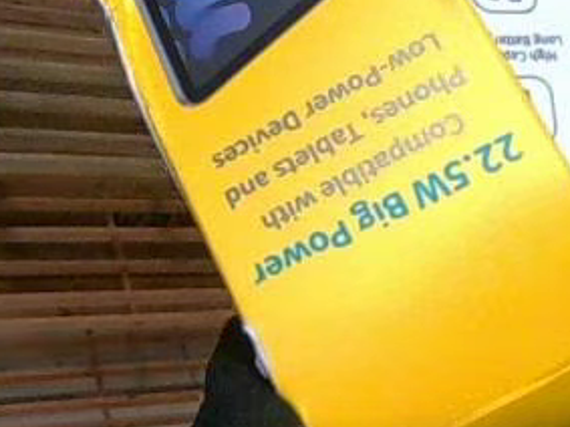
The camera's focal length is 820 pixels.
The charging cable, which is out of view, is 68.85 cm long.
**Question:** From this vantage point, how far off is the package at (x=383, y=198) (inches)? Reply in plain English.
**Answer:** The package at (x=383, y=198) sits about 3.0 inches away.

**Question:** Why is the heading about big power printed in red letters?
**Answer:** It isn't red; it's teal.

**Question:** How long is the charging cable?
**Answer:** 68.85 cm

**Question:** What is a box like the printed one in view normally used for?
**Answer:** Packaging a product

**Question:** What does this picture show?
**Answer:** A yellow product box with upside-down printed text is seen close up in front of a brown slatted surface, with something black at the bottom edge.

